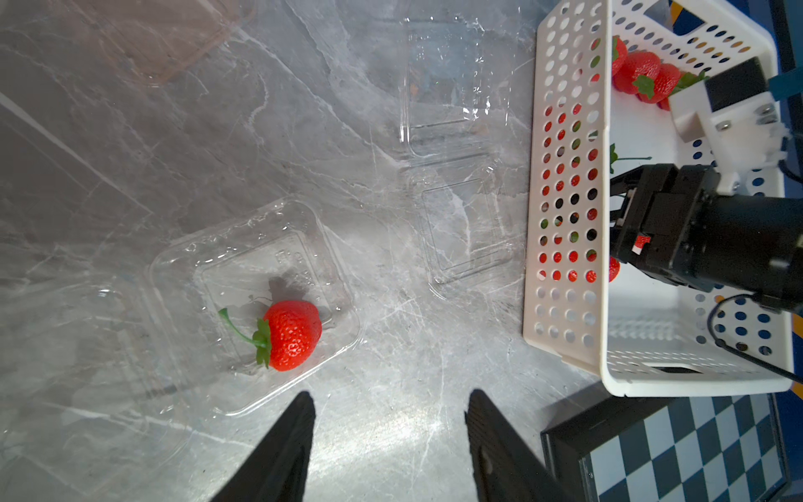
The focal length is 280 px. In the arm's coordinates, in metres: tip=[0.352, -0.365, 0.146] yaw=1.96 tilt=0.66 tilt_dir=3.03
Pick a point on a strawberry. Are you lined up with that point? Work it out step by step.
Strawberry: pixel (642, 63)
Spot straight below the gripper: (335, 334)
Offset right in the picture ≈ 0.310 m
Offset up in the picture ≈ 0.252 m
Picture right, in the arm's axes = (cos(yaw), sin(yaw)) = (cos(1.96), sin(1.96)) = (-0.379, 0.925)
Picture up, in the arm's axes = (-sin(yaw), cos(yaw)) = (-0.925, -0.379)
Move = offset right × picture right + offset up × picture up = 0.310 × (-0.379, 0.925) + 0.252 × (-0.925, -0.379) = (-0.351, 0.191) m
Target = tip + move = (0.352, -0.365) + (-0.351, 0.191) = (0.001, -0.174) m
Length of the move = √((-0.351)² + 0.191²) = 0.400 m
Lined up (within 0.02 m)? 0.400 ≥ 0.02, so no
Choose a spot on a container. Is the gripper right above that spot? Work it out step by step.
Container: pixel (260, 260)
Spot straight below the gripper: (335, 334)
Offset right in the picture ≈ -0.054 m
Offset up in the picture ≈ 0.052 m
Picture right, in the arm's axes = (cos(yaw), sin(yaw)) = (cos(1.96), sin(1.96)) = (-0.379, 0.925)
Picture up, in the arm's axes = (-sin(yaw), cos(yaw)) = (-0.925, -0.379)
Move = offset right × picture right + offset up × picture up = -0.054 × (-0.379, 0.925) + 0.052 × (-0.925, -0.379) = (-0.028, -0.070) m
Target = tip + move = (0.352, -0.365) + (-0.028, -0.070) = (0.324, -0.435) m
Length of the move = √((-0.028)² + (-0.070)²) = 0.075 m
Lined up (within 0.02 m)? 0.075 ≥ 0.02, so no
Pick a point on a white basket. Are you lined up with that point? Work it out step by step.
White basket: pixel (628, 328)
Spot straight below the gripper: (335, 334)
Offset right in the picture ≈ 0.327 m
Offset up in the picture ≈ -0.013 m (measured parallel to the ground, though from here the point appears above the landing spot)
Picture right, in the arm's axes = (cos(yaw), sin(yaw)) = (cos(1.96), sin(1.96)) = (-0.379, 0.925)
Picture up, in the arm's axes = (-sin(yaw), cos(yaw)) = (-0.925, -0.379)
Move = offset right × picture right + offset up × picture up = 0.327 × (-0.379, 0.925) + (-0.013) × (-0.925, -0.379) = (-0.112, 0.307) m
Target = tip + move = (0.352, -0.365) + (-0.112, 0.307) = (0.240, -0.058) m
Length of the move = √((-0.112)² + 0.307²) = 0.327 m
Lined up (within 0.02 m)? 0.327 ≥ 0.02, so no
